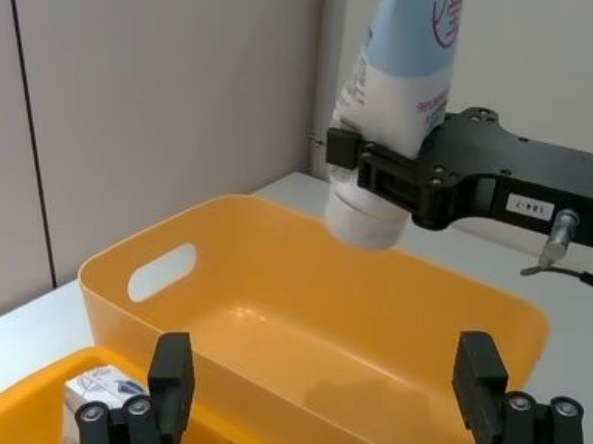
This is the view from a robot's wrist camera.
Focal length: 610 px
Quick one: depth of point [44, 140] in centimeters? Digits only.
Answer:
49
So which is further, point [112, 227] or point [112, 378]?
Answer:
point [112, 227]
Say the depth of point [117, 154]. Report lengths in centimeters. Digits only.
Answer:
57
